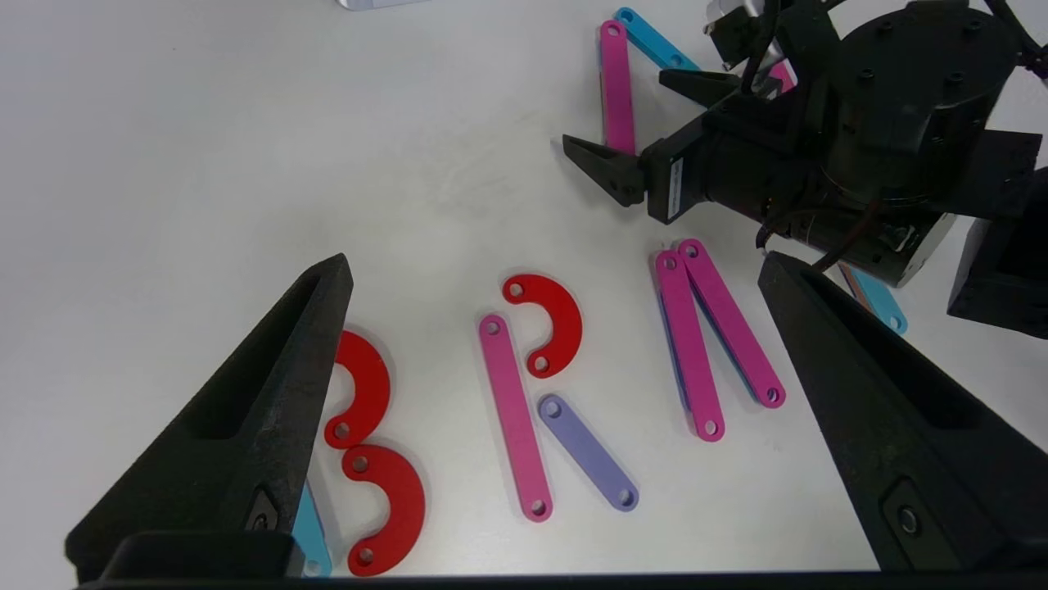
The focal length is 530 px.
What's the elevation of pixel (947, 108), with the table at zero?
About 19.3 centimeters
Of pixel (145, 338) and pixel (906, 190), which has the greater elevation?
Pixel (906, 190)
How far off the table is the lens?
About 33.6 centimeters
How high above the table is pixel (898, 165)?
About 17.2 centimeters
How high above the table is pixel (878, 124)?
About 17.9 centimeters
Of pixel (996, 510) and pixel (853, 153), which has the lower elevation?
Pixel (853, 153)
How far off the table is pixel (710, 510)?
About 0.0 centimeters
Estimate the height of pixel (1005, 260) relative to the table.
About 15.9 centimeters
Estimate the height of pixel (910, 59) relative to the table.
About 18.7 centimeters
